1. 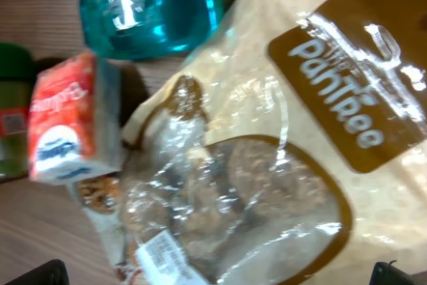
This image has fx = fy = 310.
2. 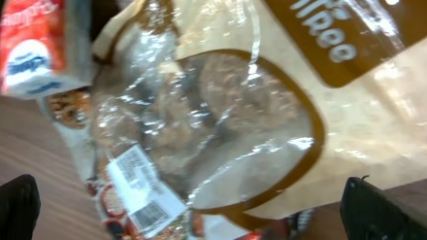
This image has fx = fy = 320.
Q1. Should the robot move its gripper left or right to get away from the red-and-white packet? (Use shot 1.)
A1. right

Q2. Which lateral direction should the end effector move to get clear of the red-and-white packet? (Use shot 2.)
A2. right

